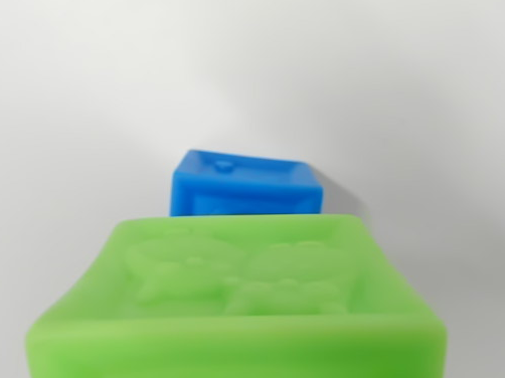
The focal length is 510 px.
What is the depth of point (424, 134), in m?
0.224
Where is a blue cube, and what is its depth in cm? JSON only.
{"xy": [213, 184], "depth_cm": 17.9}
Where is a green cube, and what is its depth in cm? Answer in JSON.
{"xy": [239, 342], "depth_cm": 6.9}
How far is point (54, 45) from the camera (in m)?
0.215
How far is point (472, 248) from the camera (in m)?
0.239
